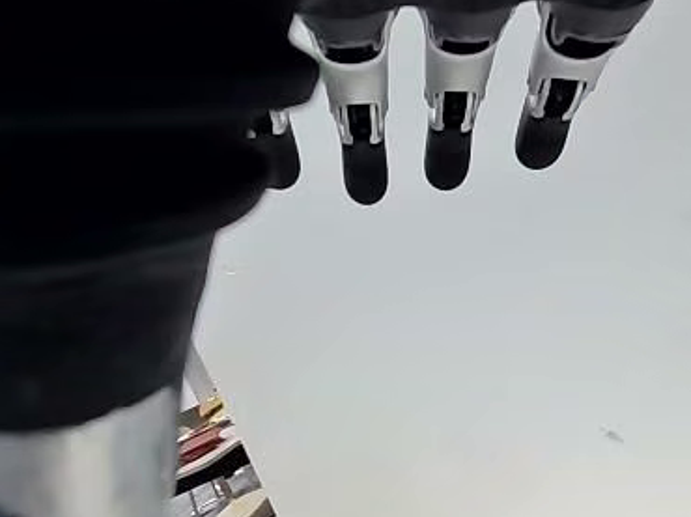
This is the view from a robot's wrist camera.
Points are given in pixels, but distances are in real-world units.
* **Distance (the spot at pixel 333,234, the spot at pixel 0,118):** 64.2 cm
* **d(the spot at pixel 572,450, the spot at pixel 499,13):** 61.5 cm
* **the spot at pixel 333,234 observed depth:** 69.5 cm
